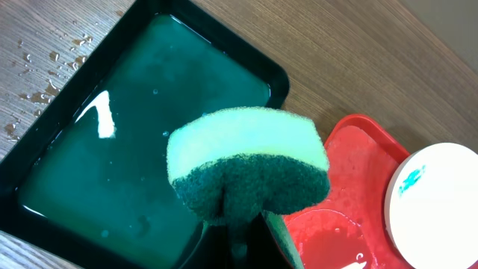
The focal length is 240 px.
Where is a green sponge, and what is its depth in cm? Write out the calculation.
Pixel: (248, 163)
Edge pixels: (183, 200), (315, 130)
Apparent span = √((315 − 183)² + (200 − 130)²) = 149 px
Actual span ≈ 5.0 cm
Distance = focal length × actual span / apparent span = 240 × 5.0 / 149 = 8.1 cm
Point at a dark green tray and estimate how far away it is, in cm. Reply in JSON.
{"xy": [92, 205], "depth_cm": 24.6}
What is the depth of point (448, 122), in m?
0.406
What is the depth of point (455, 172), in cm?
35.8
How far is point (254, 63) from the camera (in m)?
0.293
